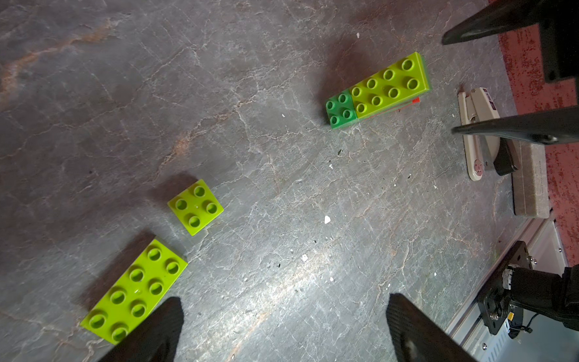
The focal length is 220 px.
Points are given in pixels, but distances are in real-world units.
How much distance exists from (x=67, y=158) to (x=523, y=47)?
32.94 inches

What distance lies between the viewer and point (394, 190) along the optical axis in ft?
1.031

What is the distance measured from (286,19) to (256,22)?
41 millimetres

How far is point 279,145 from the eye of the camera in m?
0.237

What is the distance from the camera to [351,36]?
0.301m

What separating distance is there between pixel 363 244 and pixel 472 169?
0.928 feet

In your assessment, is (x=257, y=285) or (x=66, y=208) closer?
(x=66, y=208)

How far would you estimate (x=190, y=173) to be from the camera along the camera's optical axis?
7.65 inches

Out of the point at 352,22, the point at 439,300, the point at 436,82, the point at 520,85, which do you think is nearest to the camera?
the point at 352,22

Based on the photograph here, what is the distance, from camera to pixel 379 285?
28.6 centimetres

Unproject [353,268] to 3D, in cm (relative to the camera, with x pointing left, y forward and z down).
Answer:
(-7.8, 26.9, 10.0)

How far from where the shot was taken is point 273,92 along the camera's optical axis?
0.239 m

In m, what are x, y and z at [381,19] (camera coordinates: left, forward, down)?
(-0.138, 0.333, -0.227)

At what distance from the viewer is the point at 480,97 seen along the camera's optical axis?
390 mm

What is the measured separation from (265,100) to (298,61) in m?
0.067

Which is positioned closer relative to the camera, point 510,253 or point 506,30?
point 506,30

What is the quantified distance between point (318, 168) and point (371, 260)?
133 mm

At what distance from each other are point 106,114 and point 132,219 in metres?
0.080

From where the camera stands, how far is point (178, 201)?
16.8 cm

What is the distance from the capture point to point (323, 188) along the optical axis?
259 mm

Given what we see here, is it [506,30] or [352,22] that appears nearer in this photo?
[506,30]

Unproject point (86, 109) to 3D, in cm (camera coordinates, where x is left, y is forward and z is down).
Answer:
(15.5, 16.5, -5.1)

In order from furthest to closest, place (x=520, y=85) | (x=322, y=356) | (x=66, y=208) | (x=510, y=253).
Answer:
(x=520, y=85) → (x=510, y=253) → (x=322, y=356) → (x=66, y=208)
